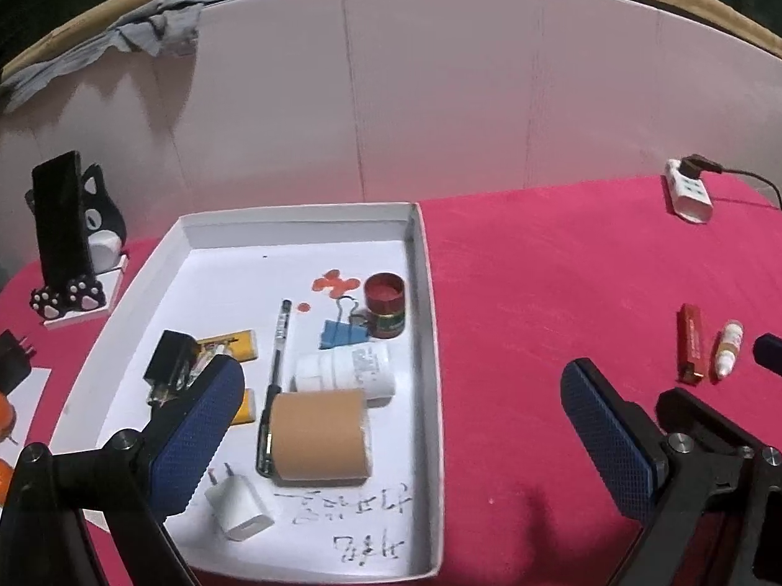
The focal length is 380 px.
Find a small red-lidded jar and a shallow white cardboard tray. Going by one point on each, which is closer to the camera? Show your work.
Small red-lidded jar: at (383, 289), depth: about 26.8 cm
Shallow white cardboard tray: at (221, 273), depth: about 33.9 cm
Depths: 26.8 < 33.9
Closer to the camera: small red-lidded jar
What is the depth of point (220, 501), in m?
0.154
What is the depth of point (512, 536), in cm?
15.7
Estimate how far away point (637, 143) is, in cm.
43.2
